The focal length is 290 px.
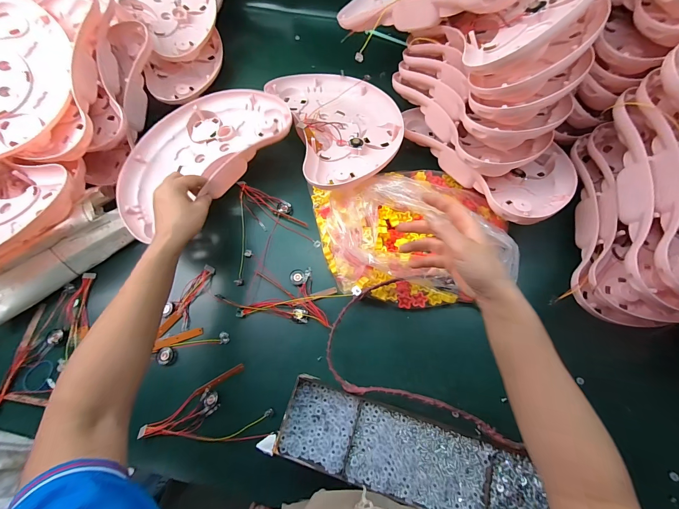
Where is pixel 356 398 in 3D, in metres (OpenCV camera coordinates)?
(0.024, 0.208, 0.423)

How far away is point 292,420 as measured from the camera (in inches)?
16.74

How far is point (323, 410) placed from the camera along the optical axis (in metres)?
0.44

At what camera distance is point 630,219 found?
42.2 cm

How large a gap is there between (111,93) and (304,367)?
63.0 cm

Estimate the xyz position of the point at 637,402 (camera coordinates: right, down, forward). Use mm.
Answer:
(465, 231, 456)

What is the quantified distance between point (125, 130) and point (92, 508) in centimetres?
57.3

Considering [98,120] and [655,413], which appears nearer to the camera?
[655,413]

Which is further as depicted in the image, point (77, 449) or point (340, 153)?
point (340, 153)

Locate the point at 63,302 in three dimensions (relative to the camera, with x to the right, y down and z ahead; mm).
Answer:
(-481, 84, 510)

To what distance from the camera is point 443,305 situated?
50.3 cm

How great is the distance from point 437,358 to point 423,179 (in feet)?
1.05

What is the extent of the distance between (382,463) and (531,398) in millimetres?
208

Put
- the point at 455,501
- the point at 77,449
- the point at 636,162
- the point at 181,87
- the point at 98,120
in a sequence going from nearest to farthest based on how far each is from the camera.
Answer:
the point at 77,449
the point at 455,501
the point at 636,162
the point at 98,120
the point at 181,87

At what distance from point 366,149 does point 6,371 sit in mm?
737

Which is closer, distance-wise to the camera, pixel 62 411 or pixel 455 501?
pixel 62 411

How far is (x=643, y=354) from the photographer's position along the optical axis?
458 mm

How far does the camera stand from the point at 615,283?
17.29 inches

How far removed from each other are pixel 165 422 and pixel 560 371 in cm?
53.8

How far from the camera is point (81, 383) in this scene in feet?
0.96

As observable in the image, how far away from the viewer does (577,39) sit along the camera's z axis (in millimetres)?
421

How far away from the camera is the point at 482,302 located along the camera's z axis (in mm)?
347

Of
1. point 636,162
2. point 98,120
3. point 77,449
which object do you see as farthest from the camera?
point 98,120
